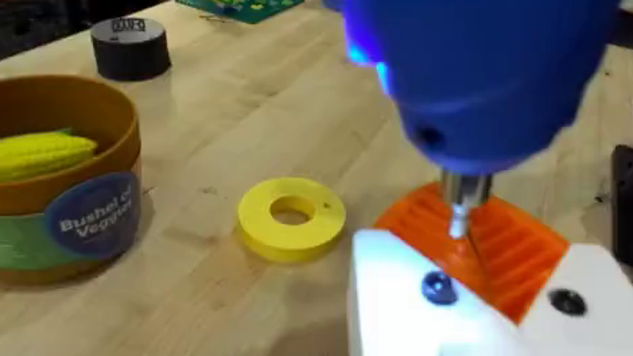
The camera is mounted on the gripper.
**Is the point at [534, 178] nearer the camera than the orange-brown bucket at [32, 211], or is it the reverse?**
orange-brown bucket at [32, 211]

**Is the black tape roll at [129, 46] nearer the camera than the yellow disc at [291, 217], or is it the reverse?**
yellow disc

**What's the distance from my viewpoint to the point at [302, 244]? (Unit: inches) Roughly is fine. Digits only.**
15

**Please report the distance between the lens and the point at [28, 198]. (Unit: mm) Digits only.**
286

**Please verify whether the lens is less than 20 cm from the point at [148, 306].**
No.

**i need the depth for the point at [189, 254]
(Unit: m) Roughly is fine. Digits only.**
0.38

